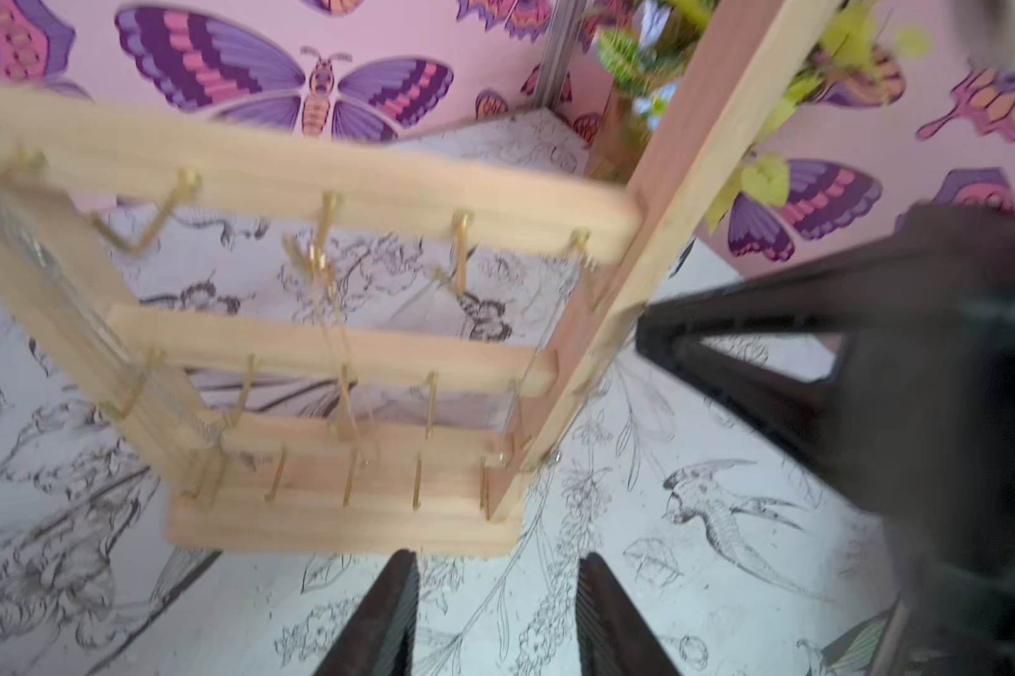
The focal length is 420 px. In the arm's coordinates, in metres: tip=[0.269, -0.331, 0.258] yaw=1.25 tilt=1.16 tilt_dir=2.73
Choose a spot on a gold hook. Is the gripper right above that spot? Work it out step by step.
Gold hook: at (187, 188)
Spot straight below the gripper: (426, 661)
Offset right in the picture ≈ -0.094 m
Offset up in the picture ≈ 0.086 m
Picture right, in the arm's axes = (cos(yaw), sin(yaw)) = (cos(1.25), sin(1.25)) = (0.315, 0.949)
Picture up, in the arm's axes = (-sin(yaw), cos(yaw)) = (-0.949, 0.315)
Move = offset right × picture right + offset up × picture up = -0.094 × (0.315, 0.949) + 0.086 × (-0.949, 0.315) = (-0.111, -0.062) m
New position = tip + move = (0.269, -0.331) + (-0.111, -0.062) = (0.158, -0.393) m
Distance to move = √((-0.111)² + (-0.062)²) = 0.127 m
Lined up (within 0.02 m)? 0.127 ≥ 0.02, so no
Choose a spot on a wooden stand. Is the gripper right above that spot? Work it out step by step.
Wooden stand: at (11, 146)
Spot straight below the gripper: (426, 661)
Offset right in the picture ≈ -0.135 m
Offset up in the picture ≈ 0.086 m
Picture right, in the arm's axes = (cos(yaw), sin(yaw)) = (cos(1.25), sin(1.25)) = (0.315, 0.949)
Picture up, in the arm's axes = (-sin(yaw), cos(yaw)) = (-0.949, 0.315)
Move = offset right × picture right + offset up × picture up = -0.135 × (0.315, 0.949) + 0.086 × (-0.949, 0.315) = (-0.124, -0.101) m
New position = tip + move = (0.269, -0.331) + (-0.124, -0.101) = (0.145, -0.432) m
Distance to move = √((-0.124)² + (-0.101)²) = 0.160 m
Lined up (within 0.02 m)? 0.160 ≥ 0.02, so no
